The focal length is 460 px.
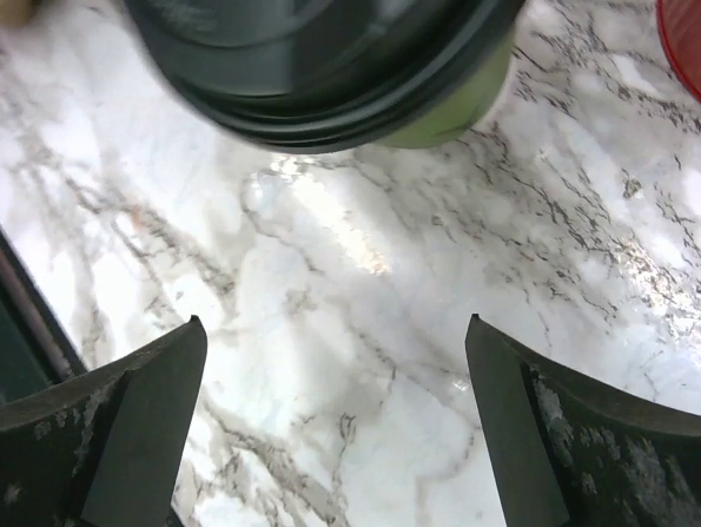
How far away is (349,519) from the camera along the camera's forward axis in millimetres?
215

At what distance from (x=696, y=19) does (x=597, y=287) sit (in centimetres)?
9.2

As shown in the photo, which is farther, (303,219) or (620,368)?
(303,219)

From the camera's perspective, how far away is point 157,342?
125mm

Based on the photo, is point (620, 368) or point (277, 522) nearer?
point (620, 368)

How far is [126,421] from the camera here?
0.320ft

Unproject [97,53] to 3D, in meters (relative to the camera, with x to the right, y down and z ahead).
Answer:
(-0.137, -0.113, 0.250)

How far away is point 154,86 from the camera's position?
0.778 ft

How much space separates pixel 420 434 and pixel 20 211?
0.270 metres

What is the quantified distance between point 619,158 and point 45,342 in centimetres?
32.9

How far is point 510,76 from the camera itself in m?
0.175

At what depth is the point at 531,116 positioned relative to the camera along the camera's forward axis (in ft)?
0.567

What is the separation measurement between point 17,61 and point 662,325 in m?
0.357

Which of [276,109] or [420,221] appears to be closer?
[276,109]

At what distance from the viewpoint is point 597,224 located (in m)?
0.167

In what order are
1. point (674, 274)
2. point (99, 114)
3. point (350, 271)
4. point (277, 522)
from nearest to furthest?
point (674, 274)
point (350, 271)
point (277, 522)
point (99, 114)

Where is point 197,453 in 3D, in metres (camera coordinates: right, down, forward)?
(-0.083, 0.102, 0.247)

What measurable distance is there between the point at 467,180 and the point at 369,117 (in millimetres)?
107

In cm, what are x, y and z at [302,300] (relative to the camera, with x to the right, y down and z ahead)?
(-2.2, 1.7, 21.5)

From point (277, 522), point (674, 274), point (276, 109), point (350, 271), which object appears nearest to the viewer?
point (276, 109)

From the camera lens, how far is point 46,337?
0.291 m

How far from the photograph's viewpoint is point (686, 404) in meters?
0.161

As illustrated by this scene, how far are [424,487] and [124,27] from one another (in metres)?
0.270
